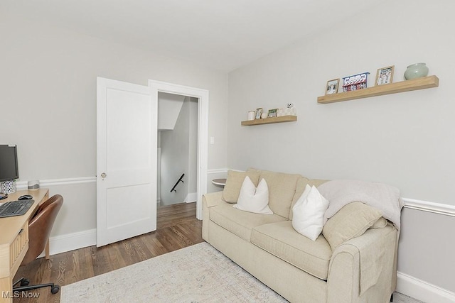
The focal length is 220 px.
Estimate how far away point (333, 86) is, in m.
2.418
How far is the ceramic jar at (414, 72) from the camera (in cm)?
177.5
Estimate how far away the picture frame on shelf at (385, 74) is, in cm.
200.2
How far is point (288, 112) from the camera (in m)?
2.883
